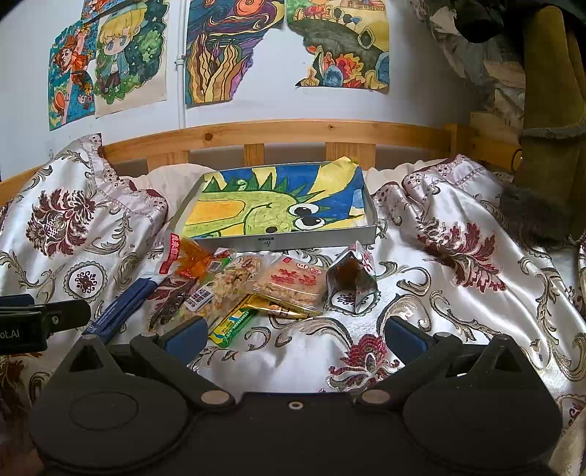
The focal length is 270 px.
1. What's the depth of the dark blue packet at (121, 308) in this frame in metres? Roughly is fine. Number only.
0.30
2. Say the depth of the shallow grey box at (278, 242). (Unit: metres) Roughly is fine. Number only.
0.41
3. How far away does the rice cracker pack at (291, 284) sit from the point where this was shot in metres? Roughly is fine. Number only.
0.29
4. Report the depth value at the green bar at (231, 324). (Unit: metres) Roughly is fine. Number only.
0.29
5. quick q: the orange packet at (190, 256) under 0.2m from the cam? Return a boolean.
false
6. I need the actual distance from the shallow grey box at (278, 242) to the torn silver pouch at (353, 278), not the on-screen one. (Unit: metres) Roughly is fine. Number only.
0.17
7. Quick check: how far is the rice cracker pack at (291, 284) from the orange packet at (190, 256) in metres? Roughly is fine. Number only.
0.15
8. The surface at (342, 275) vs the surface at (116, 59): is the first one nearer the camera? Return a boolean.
true
